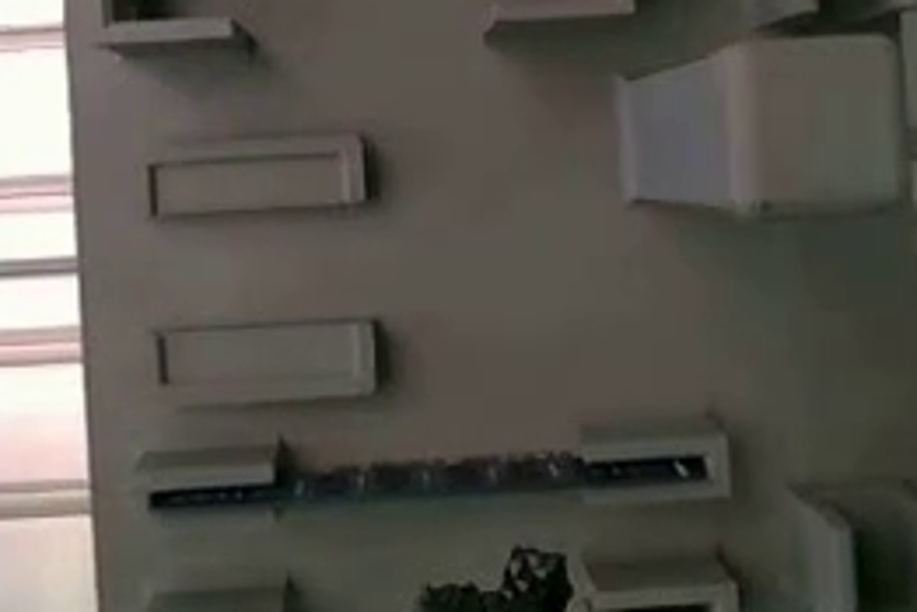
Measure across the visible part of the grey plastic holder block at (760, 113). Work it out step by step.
True span ≈ 2.8 cm
Opposite edges: (757, 39), (765, 210)
Apparent span = √((765 − 757)² + (210 − 39)²) = 171 px
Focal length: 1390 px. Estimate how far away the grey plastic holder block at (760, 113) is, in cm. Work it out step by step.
Distance = focal length × true span ÷ apparent span = 1390 × 2.8 ÷ 171 = 22.8 cm
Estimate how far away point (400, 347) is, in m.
0.357
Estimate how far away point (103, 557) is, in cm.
35.5
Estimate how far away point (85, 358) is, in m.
0.357
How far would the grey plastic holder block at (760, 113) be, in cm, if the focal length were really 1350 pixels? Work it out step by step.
Distance = focal length × true span ÷ apparent span = 1350 × 2.8 ÷ 171 = 22.1 cm
